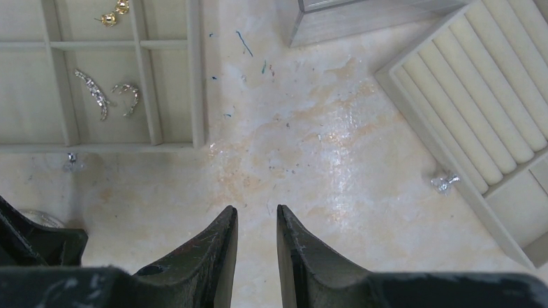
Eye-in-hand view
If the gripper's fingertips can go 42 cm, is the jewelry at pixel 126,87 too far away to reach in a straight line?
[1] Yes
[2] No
[2]
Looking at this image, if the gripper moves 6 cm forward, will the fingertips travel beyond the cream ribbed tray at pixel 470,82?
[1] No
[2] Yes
[1]
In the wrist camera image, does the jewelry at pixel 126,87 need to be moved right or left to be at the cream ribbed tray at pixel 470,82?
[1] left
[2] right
[2]
